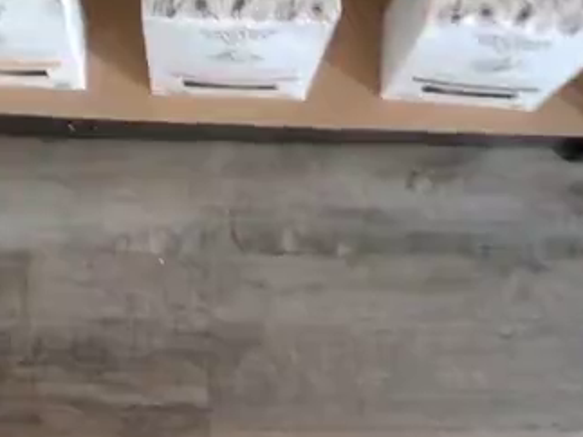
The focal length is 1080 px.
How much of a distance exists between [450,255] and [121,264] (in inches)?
10.81

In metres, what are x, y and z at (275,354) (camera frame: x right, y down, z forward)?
(-0.013, 0.112, 0.888)

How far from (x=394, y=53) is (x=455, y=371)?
27.0 centimetres

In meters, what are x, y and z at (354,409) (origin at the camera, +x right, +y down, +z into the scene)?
(0.052, 0.156, 0.886)

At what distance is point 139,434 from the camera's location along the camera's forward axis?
0.866 m

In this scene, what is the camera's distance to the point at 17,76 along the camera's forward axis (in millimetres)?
808

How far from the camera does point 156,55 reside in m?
0.743

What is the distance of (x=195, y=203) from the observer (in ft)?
2.970

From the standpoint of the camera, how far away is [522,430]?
0.898 meters

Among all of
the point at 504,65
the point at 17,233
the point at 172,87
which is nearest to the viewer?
the point at 504,65

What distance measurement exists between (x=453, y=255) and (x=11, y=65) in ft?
1.280

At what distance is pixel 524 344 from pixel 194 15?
0.417m

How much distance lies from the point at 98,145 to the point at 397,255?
267mm

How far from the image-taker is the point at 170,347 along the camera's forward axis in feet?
2.890

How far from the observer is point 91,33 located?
847 millimetres

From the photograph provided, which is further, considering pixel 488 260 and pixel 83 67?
pixel 488 260

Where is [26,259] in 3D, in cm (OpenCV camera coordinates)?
(-21.8, 3.3, 88.3)

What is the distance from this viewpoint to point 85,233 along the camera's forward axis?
89.1 cm

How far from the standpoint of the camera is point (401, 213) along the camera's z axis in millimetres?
921

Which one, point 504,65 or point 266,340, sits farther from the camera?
point 266,340

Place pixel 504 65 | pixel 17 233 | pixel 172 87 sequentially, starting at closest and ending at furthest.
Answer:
pixel 504 65 → pixel 172 87 → pixel 17 233

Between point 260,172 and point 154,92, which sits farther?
point 260,172

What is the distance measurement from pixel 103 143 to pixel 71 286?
0.122 metres
